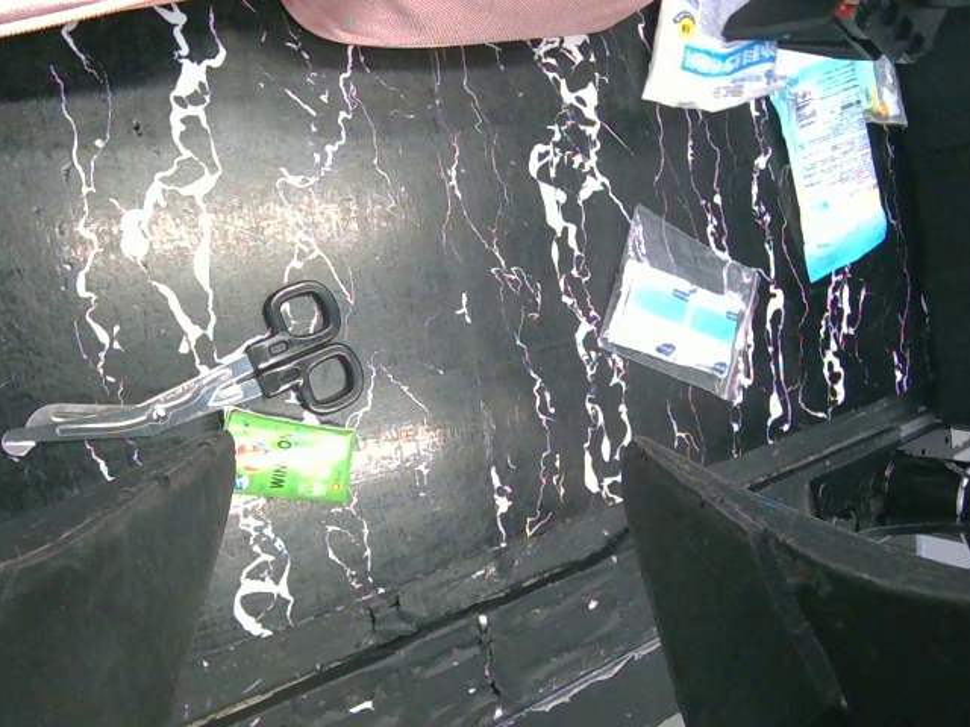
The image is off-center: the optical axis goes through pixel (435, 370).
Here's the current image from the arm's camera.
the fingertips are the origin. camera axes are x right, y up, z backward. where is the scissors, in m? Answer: (-0.071, 0.017, -0.145)
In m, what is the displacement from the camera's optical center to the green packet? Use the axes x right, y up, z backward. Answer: (-0.061, -0.037, -0.281)
